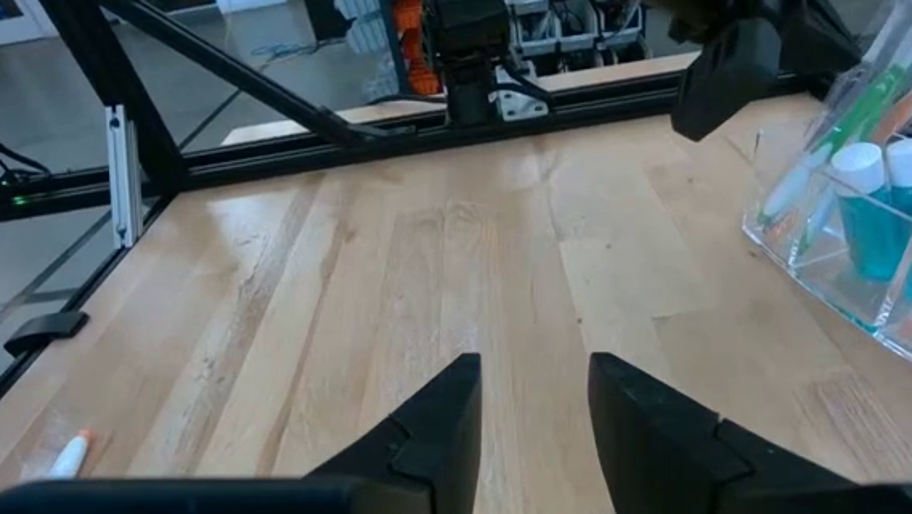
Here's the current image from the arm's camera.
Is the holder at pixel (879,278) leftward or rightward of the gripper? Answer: Right
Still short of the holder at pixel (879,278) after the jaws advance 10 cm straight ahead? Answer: Yes
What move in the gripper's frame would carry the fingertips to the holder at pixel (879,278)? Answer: Right: 21.6 cm, down: 4.5 cm and forward: 18.2 cm
